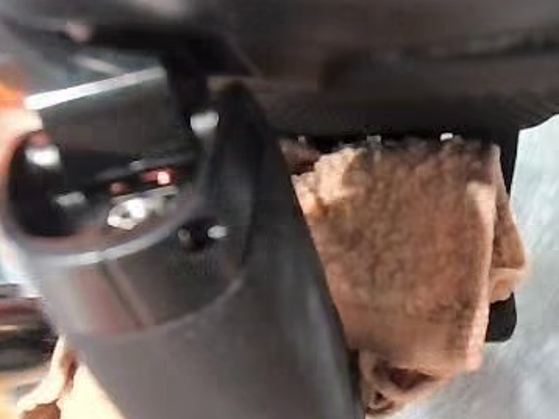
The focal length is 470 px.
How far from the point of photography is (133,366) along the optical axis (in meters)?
0.07

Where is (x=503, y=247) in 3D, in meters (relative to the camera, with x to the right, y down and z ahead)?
(0.051, 0.008, 0.100)

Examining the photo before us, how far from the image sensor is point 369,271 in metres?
0.10

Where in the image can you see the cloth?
(406,258)

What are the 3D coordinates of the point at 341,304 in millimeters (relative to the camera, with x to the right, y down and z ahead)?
(14, 21, 105)

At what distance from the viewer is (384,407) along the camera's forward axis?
103 millimetres

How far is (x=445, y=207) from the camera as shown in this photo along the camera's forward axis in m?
0.09

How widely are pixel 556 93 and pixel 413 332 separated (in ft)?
0.18

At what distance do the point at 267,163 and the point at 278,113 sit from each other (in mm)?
23

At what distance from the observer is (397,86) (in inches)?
2.40

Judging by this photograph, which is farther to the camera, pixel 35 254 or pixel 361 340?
pixel 361 340

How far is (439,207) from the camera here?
0.10 meters

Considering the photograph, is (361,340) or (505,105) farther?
(361,340)

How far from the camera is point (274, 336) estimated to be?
6.6cm

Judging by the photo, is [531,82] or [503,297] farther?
[503,297]

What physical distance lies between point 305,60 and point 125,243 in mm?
29

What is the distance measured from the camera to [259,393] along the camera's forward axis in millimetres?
70

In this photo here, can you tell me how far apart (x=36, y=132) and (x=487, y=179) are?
7.8cm
